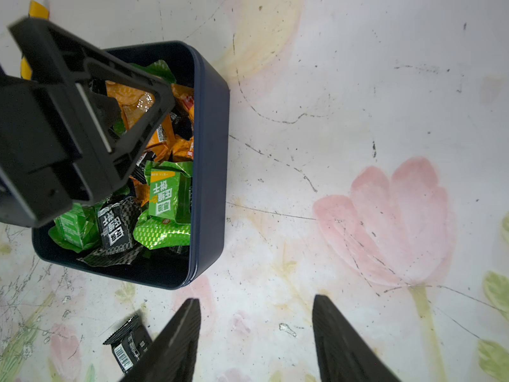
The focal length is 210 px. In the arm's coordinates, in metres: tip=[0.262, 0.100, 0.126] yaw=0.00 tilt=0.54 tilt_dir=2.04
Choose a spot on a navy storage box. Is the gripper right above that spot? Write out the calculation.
Navy storage box: pixel (167, 272)
Spot straight below the gripper: (286, 246)
Error right in the picture ~ -0.106 m
Error up in the picture ~ -0.022 m
Picture right, in the arm's axes = (cos(yaw), sin(yaw)) = (cos(0.00), sin(0.00)) = (1.000, 0.000)
Picture up, in the arm's axes = (-sin(yaw), cos(yaw)) = (0.000, 1.000)
Move = error right * picture right + error up * picture up = -0.106 * (1.000, 0.000) + (-0.022) * (0.000, 1.000) = (-0.106, -0.022) m
Goal = tip + move = (0.262, 0.100) + (-0.106, -0.022) = (0.156, 0.078) m
Distance to move = sqrt((-0.106)**2 + (-0.022)**2) = 0.108 m
Lined up (within 0.02 m)? 0.108 >= 0.02, so no
